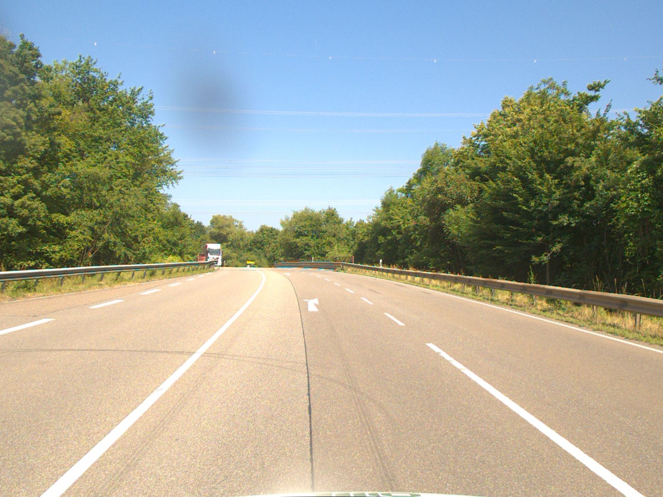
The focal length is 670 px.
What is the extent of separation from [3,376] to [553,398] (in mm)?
6346

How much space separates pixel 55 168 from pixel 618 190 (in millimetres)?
32845

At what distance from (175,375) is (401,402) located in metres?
2.95

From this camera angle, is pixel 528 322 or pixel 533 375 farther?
pixel 528 322

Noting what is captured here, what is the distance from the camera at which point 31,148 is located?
36.1 meters

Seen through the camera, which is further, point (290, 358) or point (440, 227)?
point (440, 227)

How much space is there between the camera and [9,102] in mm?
36846

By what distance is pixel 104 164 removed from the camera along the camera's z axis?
43405mm

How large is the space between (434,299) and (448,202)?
23774 millimetres

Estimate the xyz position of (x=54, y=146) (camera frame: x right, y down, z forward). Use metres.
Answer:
(-16.00, -5.62, 38.62)

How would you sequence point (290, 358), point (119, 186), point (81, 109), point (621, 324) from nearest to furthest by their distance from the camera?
point (290, 358)
point (621, 324)
point (119, 186)
point (81, 109)

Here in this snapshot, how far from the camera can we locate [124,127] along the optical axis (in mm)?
57083

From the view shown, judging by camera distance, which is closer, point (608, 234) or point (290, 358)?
point (290, 358)

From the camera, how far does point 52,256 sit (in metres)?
39.8

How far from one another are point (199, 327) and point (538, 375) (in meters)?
7.02

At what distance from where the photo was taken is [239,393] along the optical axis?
7.18m

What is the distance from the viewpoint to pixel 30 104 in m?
38.4

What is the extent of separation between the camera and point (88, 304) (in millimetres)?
18144

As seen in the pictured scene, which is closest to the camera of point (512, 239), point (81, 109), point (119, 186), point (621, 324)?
point (621, 324)

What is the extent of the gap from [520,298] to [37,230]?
29.8m

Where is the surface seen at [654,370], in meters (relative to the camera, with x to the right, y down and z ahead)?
(4.32, 1.55, 8.95)

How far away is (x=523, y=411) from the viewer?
21.6 feet

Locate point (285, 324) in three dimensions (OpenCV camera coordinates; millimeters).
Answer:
(-958, 1515, 14068)
